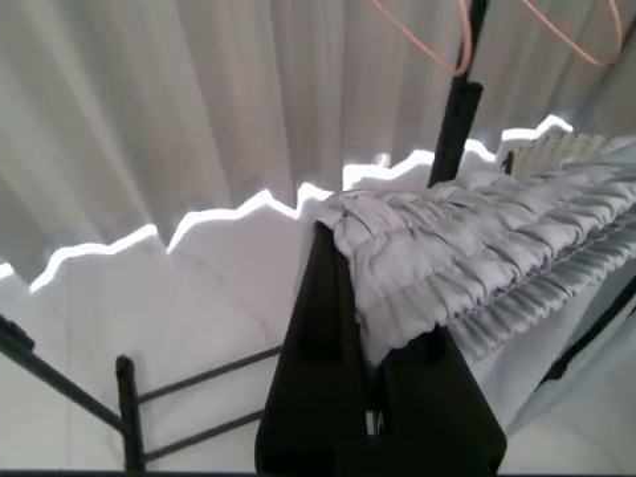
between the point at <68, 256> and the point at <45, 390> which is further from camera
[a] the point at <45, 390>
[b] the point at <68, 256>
b

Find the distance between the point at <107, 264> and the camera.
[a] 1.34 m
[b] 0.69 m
a

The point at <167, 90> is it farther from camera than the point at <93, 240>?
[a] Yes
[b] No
b

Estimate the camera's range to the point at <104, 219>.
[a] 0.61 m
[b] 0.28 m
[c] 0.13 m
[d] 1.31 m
d

